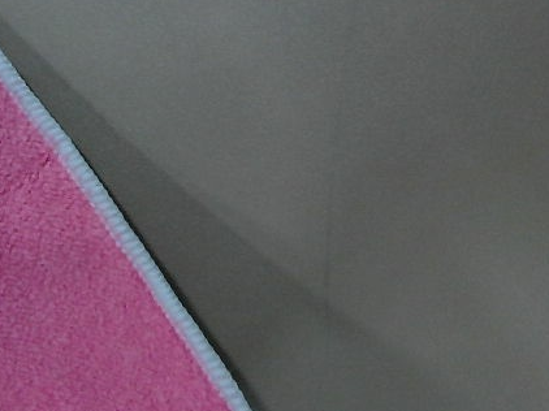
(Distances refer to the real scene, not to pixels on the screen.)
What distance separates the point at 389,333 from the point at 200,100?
3.62 inches

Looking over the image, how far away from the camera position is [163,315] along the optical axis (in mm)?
184

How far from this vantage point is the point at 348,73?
182mm

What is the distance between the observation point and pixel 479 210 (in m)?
0.183

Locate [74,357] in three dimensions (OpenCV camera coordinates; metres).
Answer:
(-0.062, 0.047, 0.183)

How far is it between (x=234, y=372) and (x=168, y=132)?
79 mm

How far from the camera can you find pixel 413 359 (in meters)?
0.189

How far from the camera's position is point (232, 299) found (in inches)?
7.49

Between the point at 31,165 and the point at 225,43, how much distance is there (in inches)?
2.86

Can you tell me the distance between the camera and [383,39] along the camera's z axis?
18.0 cm

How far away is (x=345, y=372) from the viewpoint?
0.190m

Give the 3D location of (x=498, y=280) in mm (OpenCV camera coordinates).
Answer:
(66, 22, 185)

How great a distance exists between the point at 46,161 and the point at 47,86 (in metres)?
0.025

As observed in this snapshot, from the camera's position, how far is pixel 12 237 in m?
0.184

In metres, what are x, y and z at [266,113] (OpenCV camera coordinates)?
(-0.003, -0.028, 0.184)

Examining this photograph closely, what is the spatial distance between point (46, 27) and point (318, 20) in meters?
0.087

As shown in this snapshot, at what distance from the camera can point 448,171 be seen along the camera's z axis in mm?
183

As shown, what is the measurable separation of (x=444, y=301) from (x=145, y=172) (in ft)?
0.327
